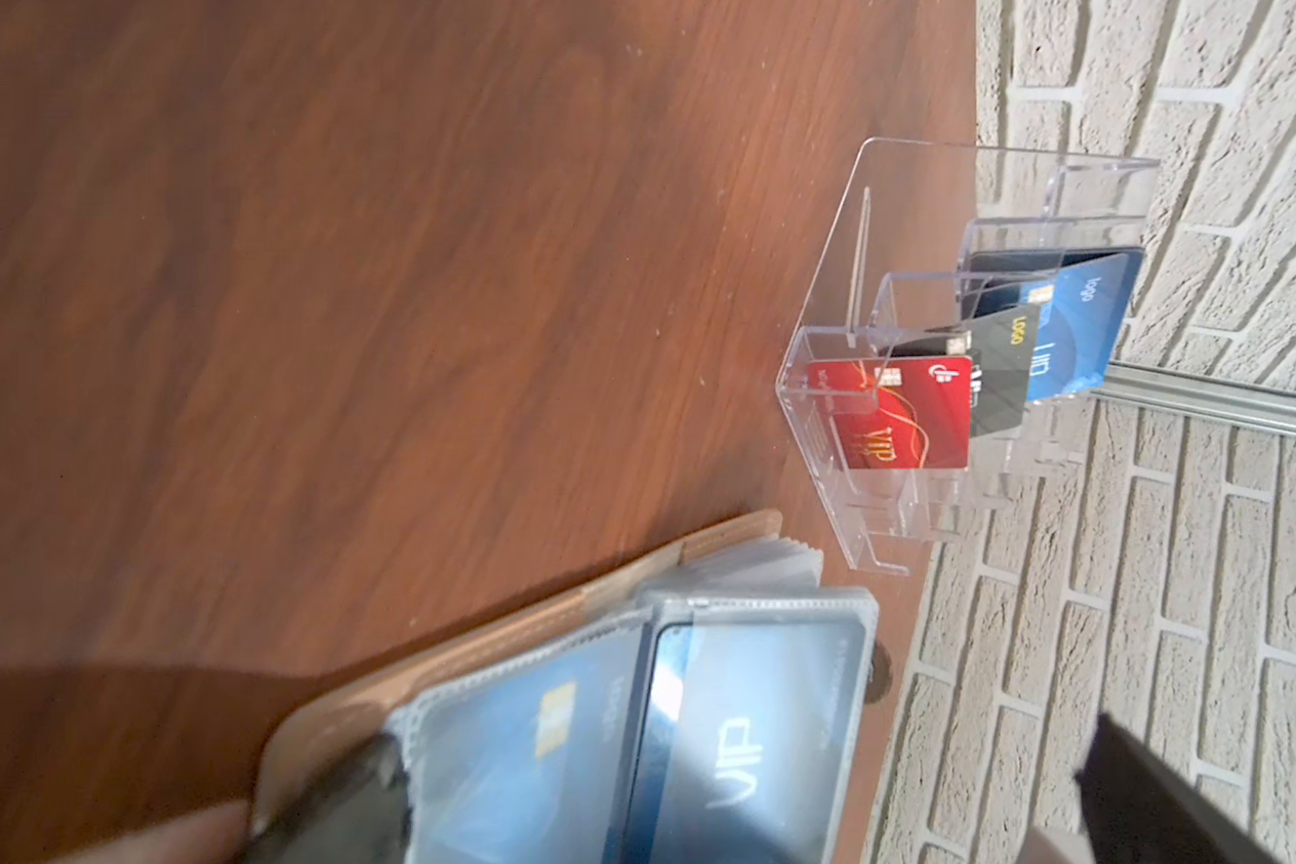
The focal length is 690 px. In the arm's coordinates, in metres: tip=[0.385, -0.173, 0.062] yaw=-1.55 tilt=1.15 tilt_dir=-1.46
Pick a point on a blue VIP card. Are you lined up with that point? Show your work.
Blue VIP card: at (515, 741)
Spot straight below the gripper: (492, 645)
Offset right in the picture ≈ -0.001 m
Offset up in the picture ≈ -0.017 m
Picture right, in the arm's axes = (cos(yaw), sin(yaw)) = (cos(-1.55), sin(-1.55)) = (0.021, -1.000)
Picture up, in the arm's axes = (-sin(yaw), cos(yaw)) = (1.000, 0.021)
Move = offset right × picture right + offset up × picture up = -0.001 × (0.021, -1.000) + (-0.017) × (1.000, 0.021) = (-0.017, 0.001) m
Target = tip + move = (0.385, -0.173) + (-0.017, 0.001) = (0.368, -0.172) m
Length of the move = √((-0.017)² + 0.001²) = 0.017 m
Lined up (within 0.02 m)? 0.017 < 0.02, so yes
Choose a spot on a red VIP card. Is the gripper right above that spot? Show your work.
Red VIP card: at (912, 434)
Spot straight below the gripper: (492, 645)
Offset right in the picture ≈ 0.175 m
Offset up in the picture ≈ -0.042 m (measured parallel to the ground, though from here the point appears above the landing spot)
Picture right, in the arm's axes = (cos(yaw), sin(yaw)) = (cos(-1.55), sin(-1.55)) = (0.021, -1.000)
Picture up, in the arm's axes = (-sin(yaw), cos(yaw)) = (1.000, 0.021)
Move = offset right × picture right + offset up × picture up = 0.175 × (0.021, -1.000) + (-0.042) × (1.000, 0.021) = (-0.038, -0.176) m
Target = tip + move = (0.385, -0.173) + (-0.038, -0.176) = (0.347, -0.349) m
Length of the move = √((-0.038)² + (-0.176)²) = 0.180 m
Lined up (within 0.02 m)? 0.180 ≥ 0.02, so no
